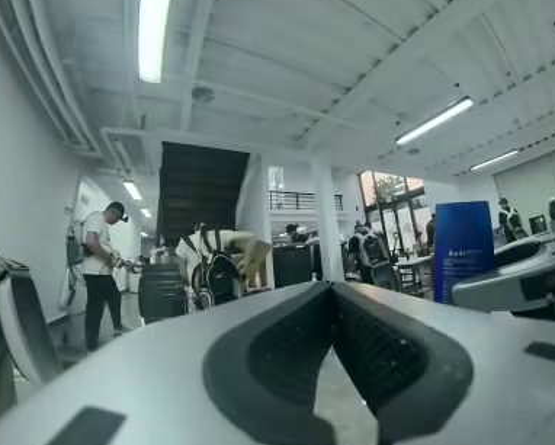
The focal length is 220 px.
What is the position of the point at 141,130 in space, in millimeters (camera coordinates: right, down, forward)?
(-1735, -1053, 2482)

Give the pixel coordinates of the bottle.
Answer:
[464, 247]

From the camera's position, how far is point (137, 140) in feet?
9.306

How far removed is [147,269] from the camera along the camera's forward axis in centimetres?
256.2

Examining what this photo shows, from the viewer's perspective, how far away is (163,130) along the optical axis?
2.541 meters

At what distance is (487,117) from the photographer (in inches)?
92.52

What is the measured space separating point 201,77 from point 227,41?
0.551m

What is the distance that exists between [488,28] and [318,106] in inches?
85.52

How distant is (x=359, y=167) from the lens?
12.482 ft

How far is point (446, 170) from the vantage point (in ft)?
13.156

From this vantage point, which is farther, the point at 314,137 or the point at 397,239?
the point at 397,239

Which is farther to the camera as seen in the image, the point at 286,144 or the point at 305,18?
the point at 286,144

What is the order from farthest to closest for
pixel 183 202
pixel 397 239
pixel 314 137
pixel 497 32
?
pixel 397 239, pixel 183 202, pixel 314 137, pixel 497 32

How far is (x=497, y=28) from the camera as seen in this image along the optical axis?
921mm

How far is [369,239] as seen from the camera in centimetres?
276.1

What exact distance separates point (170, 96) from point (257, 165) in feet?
5.260

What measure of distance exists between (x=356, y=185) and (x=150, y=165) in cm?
471.3

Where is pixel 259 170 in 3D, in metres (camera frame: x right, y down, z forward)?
(-0.293, -0.781, 3.362)
